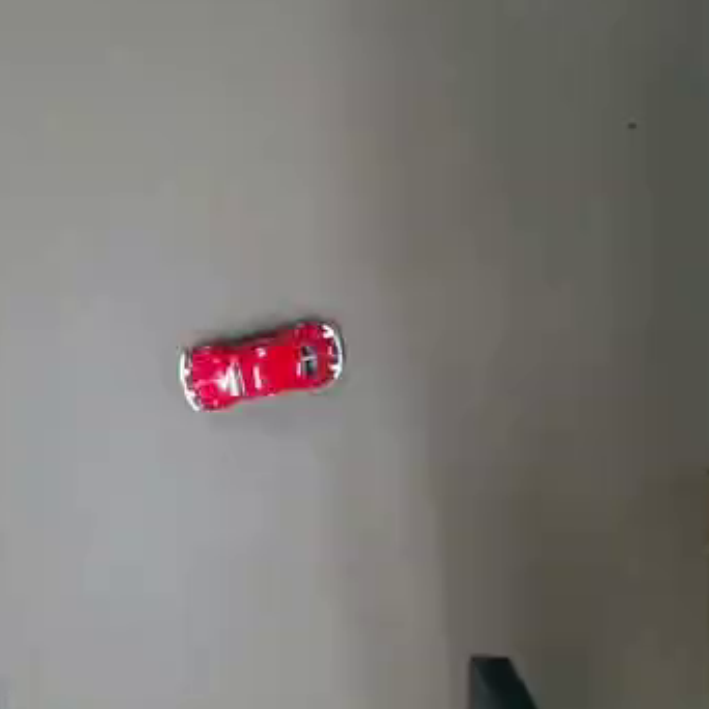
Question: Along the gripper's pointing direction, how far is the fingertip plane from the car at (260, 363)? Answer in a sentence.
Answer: The remaining forward travel before the fingers are even with the car at (260, 363) is 42.8 cm.

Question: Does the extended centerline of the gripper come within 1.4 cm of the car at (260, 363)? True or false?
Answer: False

